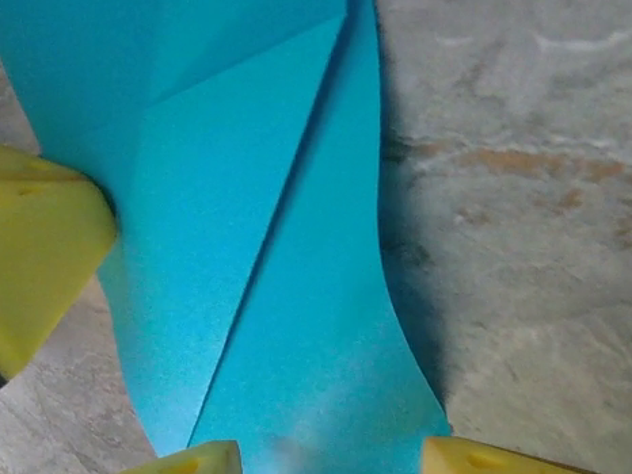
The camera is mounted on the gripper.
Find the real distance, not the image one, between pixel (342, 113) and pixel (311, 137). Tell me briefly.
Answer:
Around 0.7 cm.
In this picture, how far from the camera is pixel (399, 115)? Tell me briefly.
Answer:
7.3 cm.
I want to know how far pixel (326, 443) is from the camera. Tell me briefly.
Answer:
About 10.3 cm from the camera.
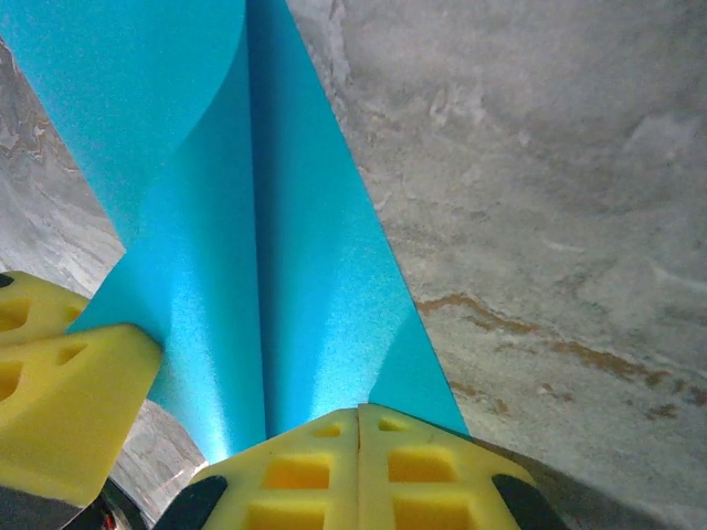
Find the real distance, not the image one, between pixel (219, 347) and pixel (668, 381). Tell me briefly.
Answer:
Around 8.4 cm.
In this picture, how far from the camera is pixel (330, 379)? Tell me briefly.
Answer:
9.3 cm.
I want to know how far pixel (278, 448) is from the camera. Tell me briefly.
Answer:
About 7.3 cm from the camera.
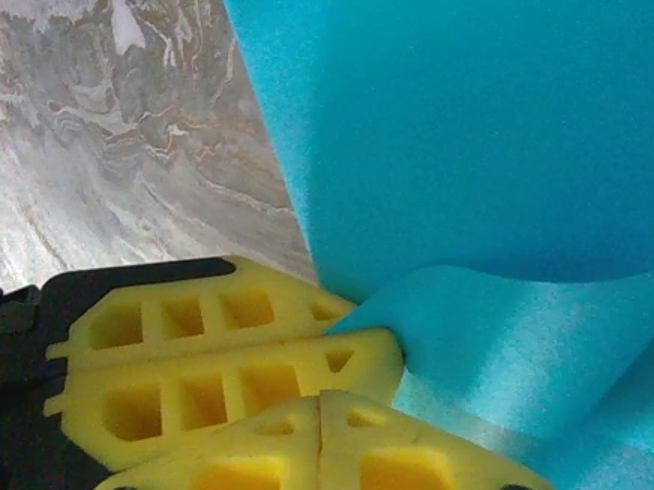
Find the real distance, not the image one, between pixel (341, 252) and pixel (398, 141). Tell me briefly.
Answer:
Around 3.3 cm.
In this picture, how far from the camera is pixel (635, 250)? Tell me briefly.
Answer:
8.2 cm.
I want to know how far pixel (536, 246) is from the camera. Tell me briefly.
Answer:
About 9.4 cm from the camera.
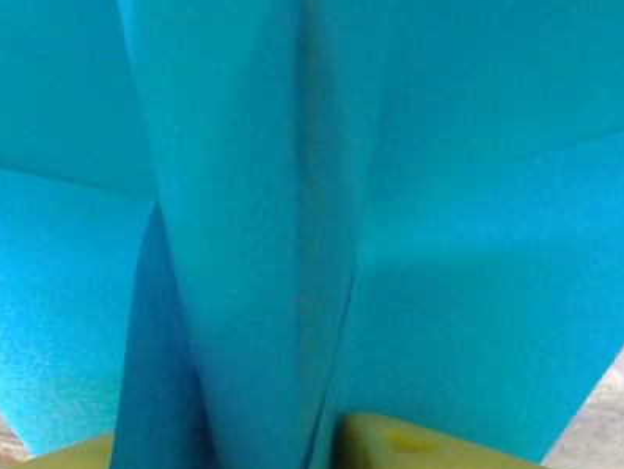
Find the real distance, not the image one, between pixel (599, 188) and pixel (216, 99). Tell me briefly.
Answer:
Around 5.2 cm.
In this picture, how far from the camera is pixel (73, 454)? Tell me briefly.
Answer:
7.5 cm.
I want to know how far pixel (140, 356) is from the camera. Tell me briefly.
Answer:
About 6.9 cm from the camera.
